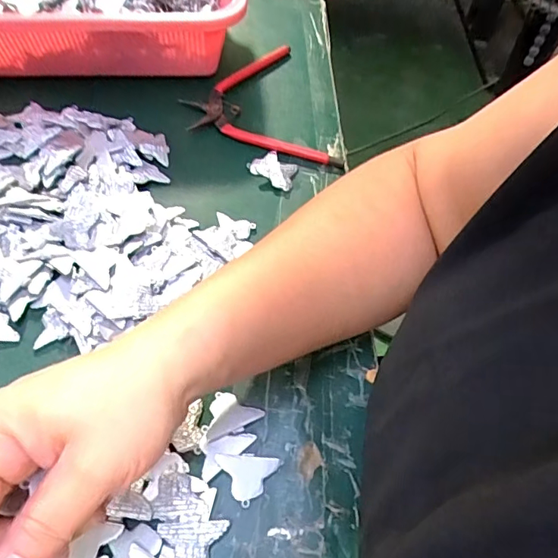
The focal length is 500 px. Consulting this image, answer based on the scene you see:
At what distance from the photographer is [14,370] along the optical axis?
0.303 meters

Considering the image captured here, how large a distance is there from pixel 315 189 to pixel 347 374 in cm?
15.8

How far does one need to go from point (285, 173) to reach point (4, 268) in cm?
21.2

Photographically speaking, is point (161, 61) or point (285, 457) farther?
point (161, 61)

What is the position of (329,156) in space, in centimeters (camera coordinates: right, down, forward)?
(4.1, -10.1, 41.2)

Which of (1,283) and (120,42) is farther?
(120,42)

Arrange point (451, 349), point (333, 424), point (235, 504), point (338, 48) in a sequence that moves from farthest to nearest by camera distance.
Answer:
point (338, 48), point (333, 424), point (235, 504), point (451, 349)

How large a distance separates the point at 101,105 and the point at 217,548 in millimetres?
349

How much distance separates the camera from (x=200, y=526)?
0.844ft

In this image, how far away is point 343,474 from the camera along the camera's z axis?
283 mm

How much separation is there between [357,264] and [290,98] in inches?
9.35

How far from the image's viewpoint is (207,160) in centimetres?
41.0

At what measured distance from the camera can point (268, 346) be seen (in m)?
0.255

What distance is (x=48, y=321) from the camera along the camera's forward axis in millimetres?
319

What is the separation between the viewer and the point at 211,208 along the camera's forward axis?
380mm

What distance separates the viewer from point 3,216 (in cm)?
34.6

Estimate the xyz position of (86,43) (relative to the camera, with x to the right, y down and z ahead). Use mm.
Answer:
(-155, -189, 402)

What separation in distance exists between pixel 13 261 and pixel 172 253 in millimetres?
106

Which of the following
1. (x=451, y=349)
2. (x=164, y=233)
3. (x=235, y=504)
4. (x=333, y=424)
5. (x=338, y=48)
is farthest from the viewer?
(x=338, y=48)

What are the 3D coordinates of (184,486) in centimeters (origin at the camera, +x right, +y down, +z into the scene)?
(-5.0, 11.1, 26.7)

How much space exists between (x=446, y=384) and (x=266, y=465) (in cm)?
13.9

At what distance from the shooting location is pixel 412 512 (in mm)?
169

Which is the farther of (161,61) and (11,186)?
(161,61)
